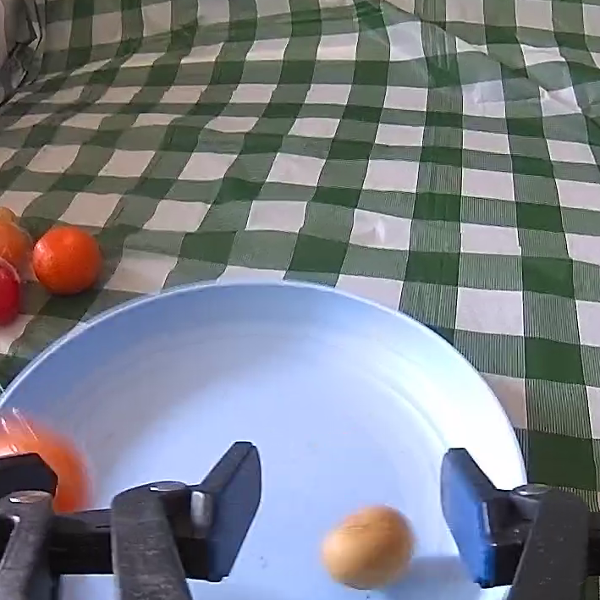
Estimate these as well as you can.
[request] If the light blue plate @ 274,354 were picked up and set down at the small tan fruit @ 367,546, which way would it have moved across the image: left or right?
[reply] right
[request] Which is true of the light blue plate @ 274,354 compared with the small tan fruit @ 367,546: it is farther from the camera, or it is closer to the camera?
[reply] farther
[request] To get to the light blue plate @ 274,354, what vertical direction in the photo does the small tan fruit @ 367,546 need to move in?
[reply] up
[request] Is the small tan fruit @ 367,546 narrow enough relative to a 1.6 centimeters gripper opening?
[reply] No.
